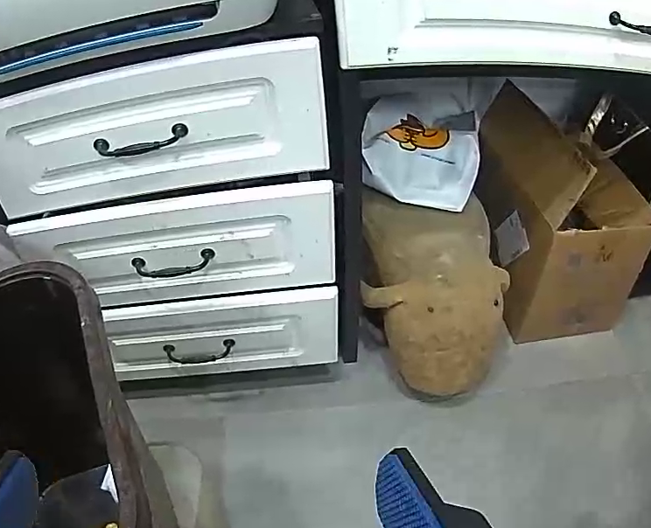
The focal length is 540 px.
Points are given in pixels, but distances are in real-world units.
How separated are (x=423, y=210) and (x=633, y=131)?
0.45 metres

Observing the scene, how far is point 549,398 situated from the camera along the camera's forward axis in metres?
0.91

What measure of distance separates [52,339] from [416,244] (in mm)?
568

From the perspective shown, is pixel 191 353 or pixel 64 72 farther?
pixel 191 353

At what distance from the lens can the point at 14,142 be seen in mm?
560

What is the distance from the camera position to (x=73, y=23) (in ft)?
1.50

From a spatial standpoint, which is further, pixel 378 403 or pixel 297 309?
pixel 378 403

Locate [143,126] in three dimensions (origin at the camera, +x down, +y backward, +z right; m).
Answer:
(-0.163, -0.581, -0.202)

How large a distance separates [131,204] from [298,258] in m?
0.23

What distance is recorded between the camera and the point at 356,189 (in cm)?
70.3

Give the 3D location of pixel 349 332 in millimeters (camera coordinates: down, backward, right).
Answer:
(109, -867, 40)

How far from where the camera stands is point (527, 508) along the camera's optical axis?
0.76m

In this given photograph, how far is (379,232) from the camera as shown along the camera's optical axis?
0.86 metres

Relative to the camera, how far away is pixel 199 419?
0.89m

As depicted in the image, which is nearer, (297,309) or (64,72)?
(64,72)

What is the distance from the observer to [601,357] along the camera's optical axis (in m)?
0.97

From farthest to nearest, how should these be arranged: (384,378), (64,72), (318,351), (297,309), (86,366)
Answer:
1. (384,378)
2. (318,351)
3. (297,309)
4. (64,72)
5. (86,366)

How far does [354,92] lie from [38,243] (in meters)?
0.46

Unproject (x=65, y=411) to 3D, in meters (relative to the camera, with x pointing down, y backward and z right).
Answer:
(0.154, -0.502, -0.270)

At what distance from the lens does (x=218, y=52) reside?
1.769ft

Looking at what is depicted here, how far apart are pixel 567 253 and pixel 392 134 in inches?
13.64

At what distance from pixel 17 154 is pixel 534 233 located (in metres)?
0.79

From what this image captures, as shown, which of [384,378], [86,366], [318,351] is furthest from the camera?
[384,378]
